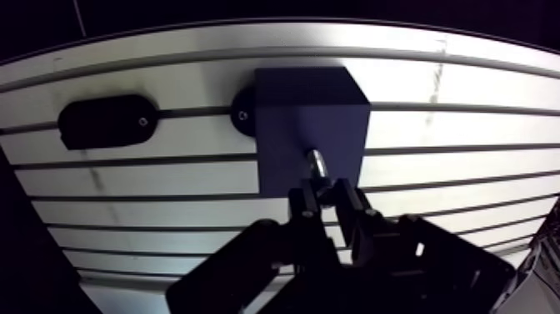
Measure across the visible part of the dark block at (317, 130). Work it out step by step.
True size ≈ 7.4 cm
Endpoints: (254, 133), (366, 129)
Apparent size = √((366 − 254)² + (133 − 129)²) = 112 px
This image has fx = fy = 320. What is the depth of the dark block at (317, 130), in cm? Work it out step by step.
Distance = focal length × true size ÷ apparent size = 320 × 7.4 ÷ 112 = 21.1 cm
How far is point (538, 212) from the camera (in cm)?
38.6
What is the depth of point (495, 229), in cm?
39.9
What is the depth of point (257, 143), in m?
0.208
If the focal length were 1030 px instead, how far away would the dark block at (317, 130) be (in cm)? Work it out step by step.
Distance = focal length × true size ÷ apparent size = 1030 × 7.4 ÷ 112 = 68.1 cm
